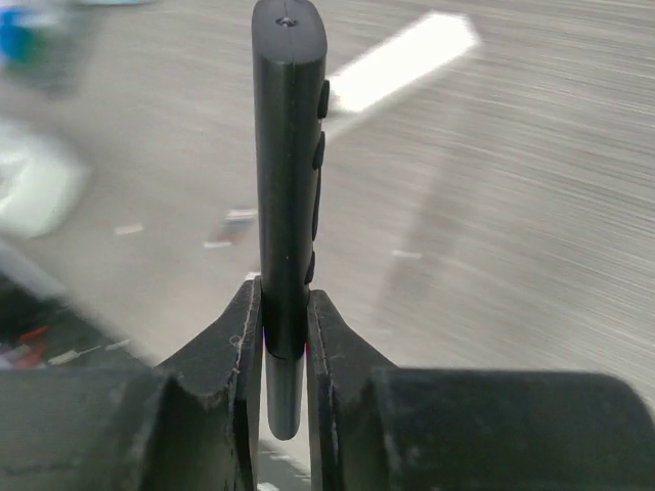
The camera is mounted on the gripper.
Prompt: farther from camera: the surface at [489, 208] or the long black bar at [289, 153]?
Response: the surface at [489, 208]

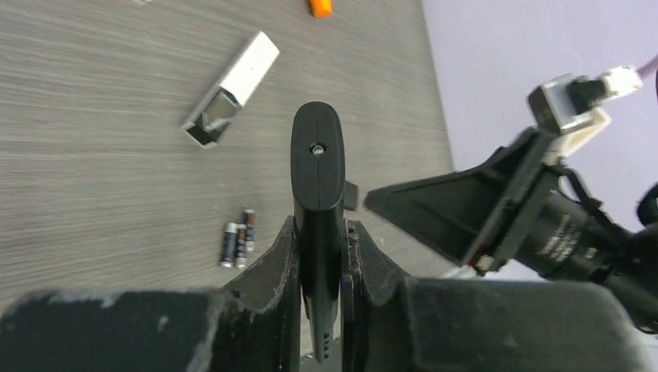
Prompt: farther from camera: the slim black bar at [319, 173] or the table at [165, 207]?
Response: the table

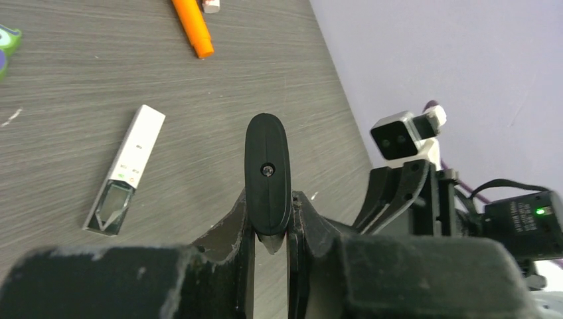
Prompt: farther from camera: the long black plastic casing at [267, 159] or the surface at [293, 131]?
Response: the surface at [293, 131]

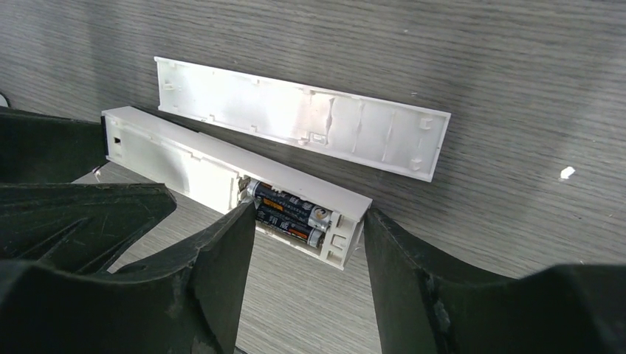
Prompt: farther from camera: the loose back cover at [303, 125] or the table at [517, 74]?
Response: the loose back cover

